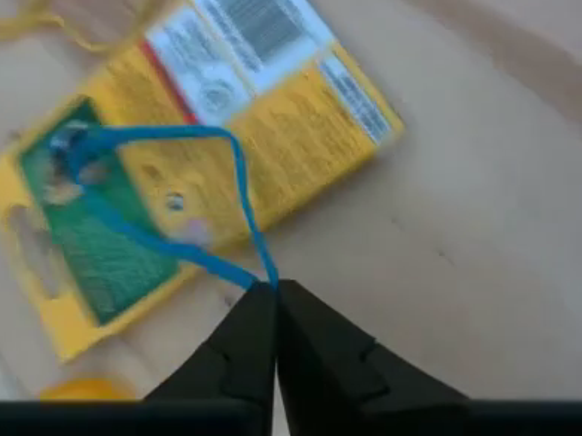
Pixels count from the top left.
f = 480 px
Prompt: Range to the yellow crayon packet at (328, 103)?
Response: It's roughly 5 in from the lens.

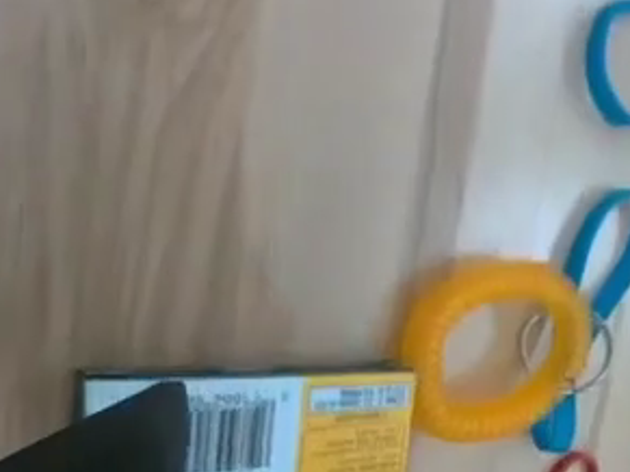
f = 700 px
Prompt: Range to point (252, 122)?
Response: It's roughly 6 in from the lens.

